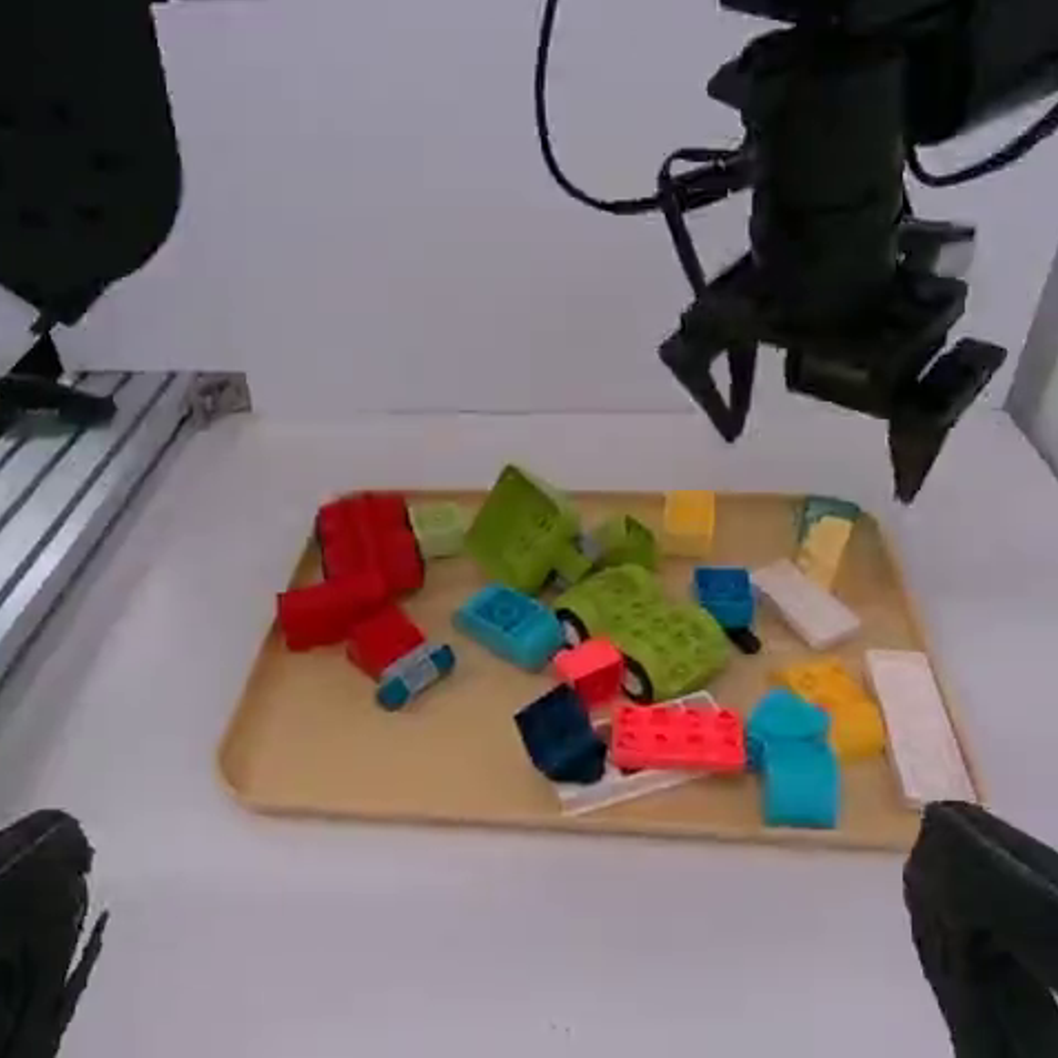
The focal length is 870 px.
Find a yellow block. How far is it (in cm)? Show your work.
Location: (821, 682)
Edges: (802, 663), (877, 754)
Size in pixels = √((877 - 802)² + (754 - 663)²) = 118 px
Actual size ≈ 5.8 cm
Depth = focal length × actual size / size in pixels = 870 × 5.8 / 118 = 42.8 cm
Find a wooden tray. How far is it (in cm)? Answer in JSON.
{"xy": [309, 746], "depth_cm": 46.2}
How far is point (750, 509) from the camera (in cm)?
60.5
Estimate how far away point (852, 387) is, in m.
0.360
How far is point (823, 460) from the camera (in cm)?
65.6
